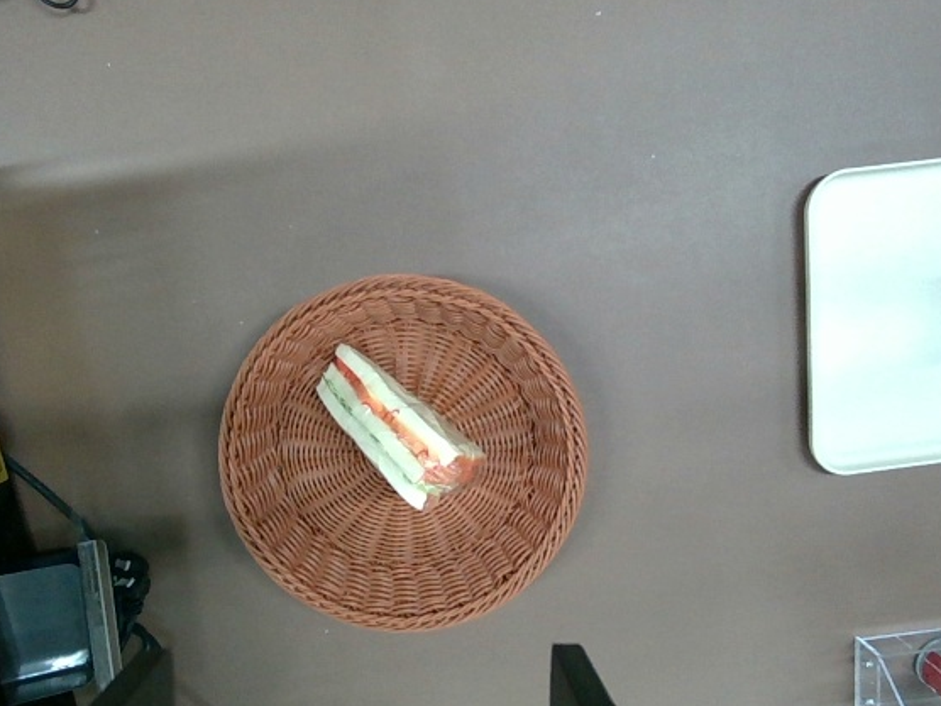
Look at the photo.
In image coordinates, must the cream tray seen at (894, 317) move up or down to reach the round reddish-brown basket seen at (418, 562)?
Down.
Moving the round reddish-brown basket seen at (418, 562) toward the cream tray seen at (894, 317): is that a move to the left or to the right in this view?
Right.
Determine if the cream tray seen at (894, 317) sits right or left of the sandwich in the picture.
Right.
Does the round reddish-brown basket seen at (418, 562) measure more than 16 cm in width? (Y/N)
Y.
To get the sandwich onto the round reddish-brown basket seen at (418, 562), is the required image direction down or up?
Down.
